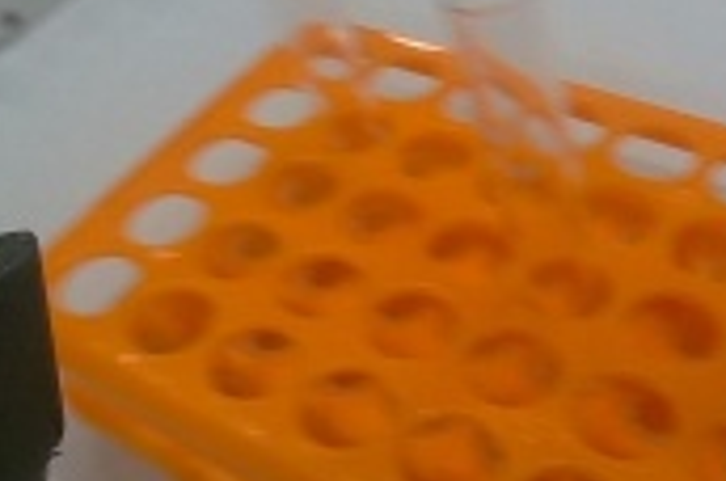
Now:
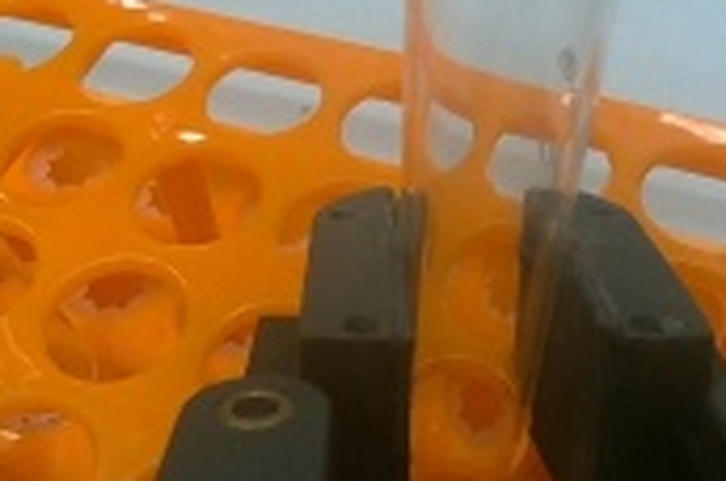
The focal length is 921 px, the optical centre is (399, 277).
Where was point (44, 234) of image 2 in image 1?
[615, 269]
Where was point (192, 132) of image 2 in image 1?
[704, 206]
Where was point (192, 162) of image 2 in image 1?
[708, 227]
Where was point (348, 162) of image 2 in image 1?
out of view
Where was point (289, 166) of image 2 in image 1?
out of view
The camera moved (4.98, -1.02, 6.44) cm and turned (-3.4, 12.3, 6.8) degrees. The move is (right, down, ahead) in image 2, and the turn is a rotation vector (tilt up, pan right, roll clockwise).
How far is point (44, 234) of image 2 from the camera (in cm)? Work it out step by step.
Match in image 1: (615, 269)
Lens distortion: small
Without the rotation = (615, 269) rotated by (3.4, -12.3, -6.8) degrees = (409, 202)
Parallax in x = 409 - 44 = 365 px
Pixels from centre = 409 - 399 = 10 px
Depth = (focal length * move right - pixels from centre * move ahead) / parallax = (921 * 4.98 - 10 * 6.44) / 365 = (4586.58 - 64.4) / 365 = 4522.18 / 365 = 12.4 cm
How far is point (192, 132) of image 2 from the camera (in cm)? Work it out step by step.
Match in image 1: (704, 206)
Lens distortion: small
Without the rotation = (704, 206) rotated by (3.4, -12.3, -6.8) degrees = (485, 132)
Parallax in x = 485 - 192 = 293 px
Pixels from centre = 485 - 399 = 86 px
Depth = (focal length * move right - pixels from centre * move ahead) / parallax = (921 * 4.98 - 86 * 6.44) / 293 = (4586.58 - 553.84) / 293 = 4032.74 / 293 = 13.8 cm
